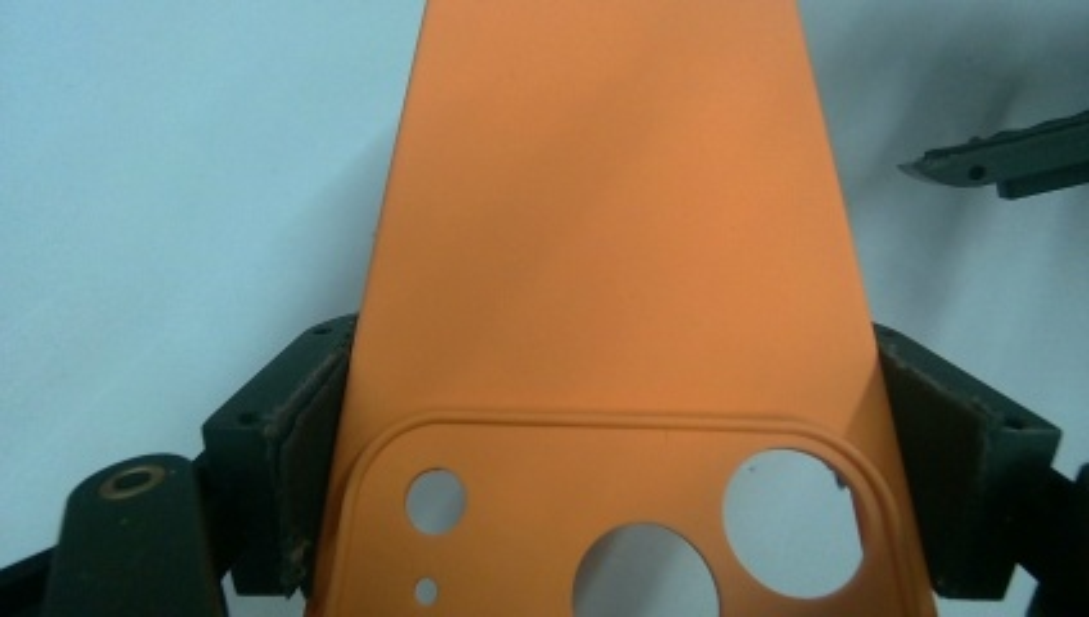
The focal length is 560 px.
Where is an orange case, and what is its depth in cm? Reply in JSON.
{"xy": [615, 338], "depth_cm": 7.3}
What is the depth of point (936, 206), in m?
0.181
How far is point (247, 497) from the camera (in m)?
0.060
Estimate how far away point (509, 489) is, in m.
0.067
